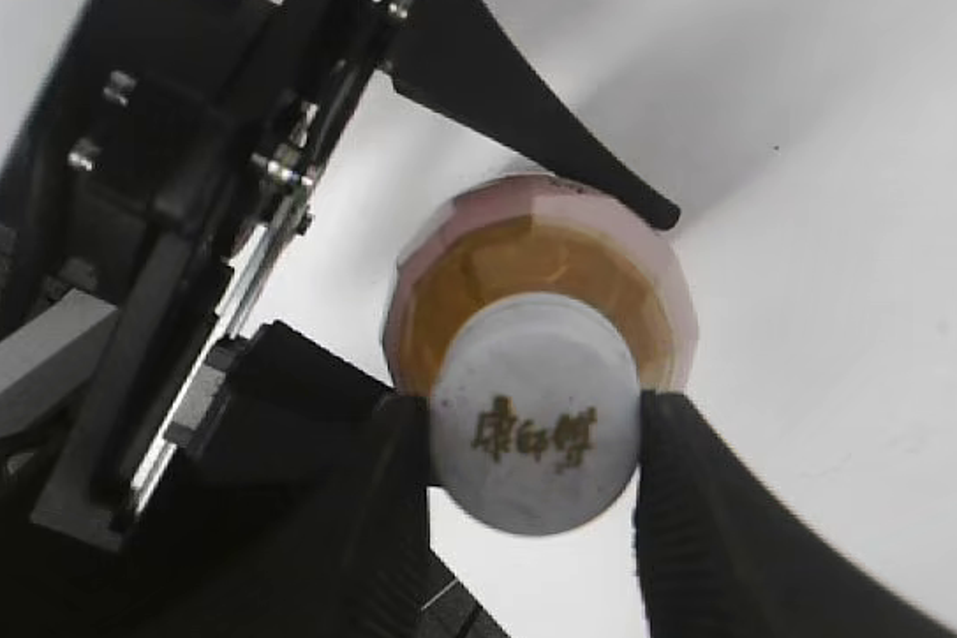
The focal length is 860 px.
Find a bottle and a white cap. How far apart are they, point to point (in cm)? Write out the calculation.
Bottle: at (543, 307), depth ≈ 11.0 cm
White cap: at (534, 395), depth ≈ 10.4 cm
Difference across the image ≈ 1.1 cm
Depth difference = 11.0 − 10.4 = 0.6 cm
Distance = √(difference across the image² + depth difference²) = √(1.1² + 0.6²) = 1.3 cm
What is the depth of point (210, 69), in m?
0.137
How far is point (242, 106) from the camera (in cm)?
13.7
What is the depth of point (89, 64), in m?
0.132
